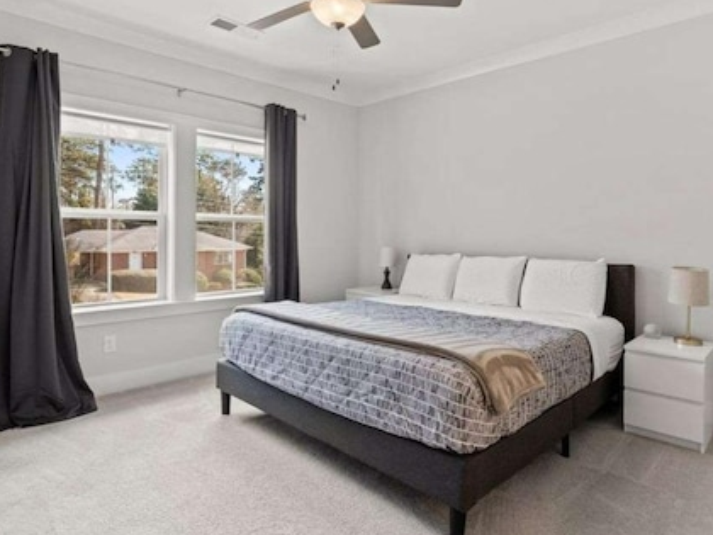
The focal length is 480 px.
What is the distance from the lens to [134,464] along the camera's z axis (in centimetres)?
254

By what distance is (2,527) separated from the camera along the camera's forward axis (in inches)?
79.2

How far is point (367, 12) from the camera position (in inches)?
125

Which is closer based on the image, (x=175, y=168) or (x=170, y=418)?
(x=170, y=418)

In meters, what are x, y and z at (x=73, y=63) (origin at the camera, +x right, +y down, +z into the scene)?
(-1.94, -1.41, 3.27)

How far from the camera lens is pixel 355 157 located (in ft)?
17.0

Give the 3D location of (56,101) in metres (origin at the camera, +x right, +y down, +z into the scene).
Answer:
(-1.96, -1.10, 3.13)

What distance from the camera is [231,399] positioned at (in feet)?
11.3

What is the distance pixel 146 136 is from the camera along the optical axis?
12.4ft

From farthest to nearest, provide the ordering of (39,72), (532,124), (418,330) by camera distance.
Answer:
1. (532,124)
2. (39,72)
3. (418,330)

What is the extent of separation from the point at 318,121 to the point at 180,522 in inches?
148

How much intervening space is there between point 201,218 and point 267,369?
1.83 meters

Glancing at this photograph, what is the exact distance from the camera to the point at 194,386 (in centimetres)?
378

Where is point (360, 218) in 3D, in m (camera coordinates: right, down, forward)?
(0.05, -0.54, 5.24)

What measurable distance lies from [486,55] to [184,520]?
3814 millimetres

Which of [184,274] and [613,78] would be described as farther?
[184,274]

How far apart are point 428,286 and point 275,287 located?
1.37 metres

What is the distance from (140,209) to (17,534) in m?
2.39

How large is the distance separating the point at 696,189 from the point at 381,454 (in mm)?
2582

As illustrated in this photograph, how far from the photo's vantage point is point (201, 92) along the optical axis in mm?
3929

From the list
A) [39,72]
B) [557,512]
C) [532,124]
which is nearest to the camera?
[557,512]

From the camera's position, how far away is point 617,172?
336 cm

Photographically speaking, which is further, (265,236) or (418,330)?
(265,236)
